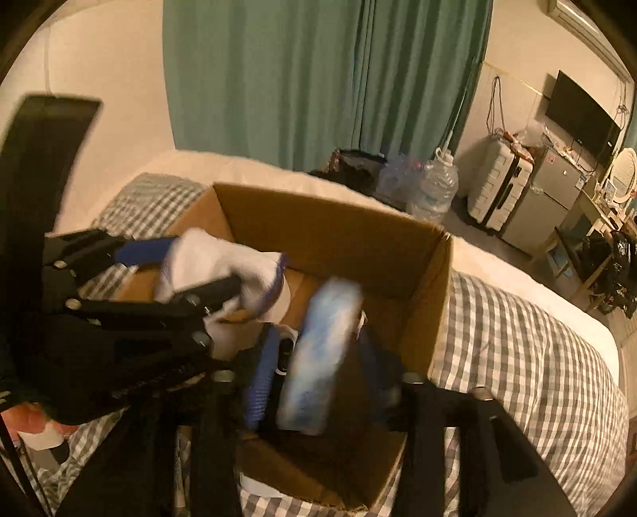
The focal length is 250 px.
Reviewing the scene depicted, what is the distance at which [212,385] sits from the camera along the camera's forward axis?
0.063 metres

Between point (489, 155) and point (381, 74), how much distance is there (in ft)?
3.314

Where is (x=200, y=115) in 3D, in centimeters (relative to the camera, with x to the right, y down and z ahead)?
(-38.9, -49.9, 62.8)

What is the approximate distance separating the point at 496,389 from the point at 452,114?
6.525 ft

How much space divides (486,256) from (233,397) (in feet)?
1.634

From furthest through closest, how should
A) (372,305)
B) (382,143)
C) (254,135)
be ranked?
(382,143), (254,135), (372,305)

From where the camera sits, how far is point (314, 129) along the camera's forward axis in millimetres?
1347

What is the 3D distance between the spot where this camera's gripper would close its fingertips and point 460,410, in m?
0.084

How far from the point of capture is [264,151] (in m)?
1.071

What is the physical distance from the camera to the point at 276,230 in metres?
0.217

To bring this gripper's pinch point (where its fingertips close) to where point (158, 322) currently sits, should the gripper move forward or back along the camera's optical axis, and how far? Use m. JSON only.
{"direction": "back", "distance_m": 0.050}

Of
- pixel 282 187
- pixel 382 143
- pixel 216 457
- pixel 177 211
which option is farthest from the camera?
pixel 382 143

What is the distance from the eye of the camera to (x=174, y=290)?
118mm

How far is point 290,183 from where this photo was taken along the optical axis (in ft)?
1.548

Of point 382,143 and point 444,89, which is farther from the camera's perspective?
point 382,143

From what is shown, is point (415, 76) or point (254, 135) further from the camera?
point (415, 76)

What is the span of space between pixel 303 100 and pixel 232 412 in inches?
56.06

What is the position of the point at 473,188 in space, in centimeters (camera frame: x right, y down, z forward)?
(114.5, -57.8, 149.0)

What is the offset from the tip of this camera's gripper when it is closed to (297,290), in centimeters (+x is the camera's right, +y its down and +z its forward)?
(-2.2, -1.3, 11.1)

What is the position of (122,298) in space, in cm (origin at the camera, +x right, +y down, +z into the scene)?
(-13.8, 2.2, 13.0)

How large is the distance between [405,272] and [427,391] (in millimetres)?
146

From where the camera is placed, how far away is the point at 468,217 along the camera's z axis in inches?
59.83

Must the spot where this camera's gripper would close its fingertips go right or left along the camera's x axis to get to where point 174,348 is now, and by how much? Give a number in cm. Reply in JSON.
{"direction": "left", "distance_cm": 5.5}

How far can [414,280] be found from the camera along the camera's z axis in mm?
201

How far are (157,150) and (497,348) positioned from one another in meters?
0.822

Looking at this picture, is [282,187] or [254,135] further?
[254,135]

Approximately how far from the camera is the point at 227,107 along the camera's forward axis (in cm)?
72.5
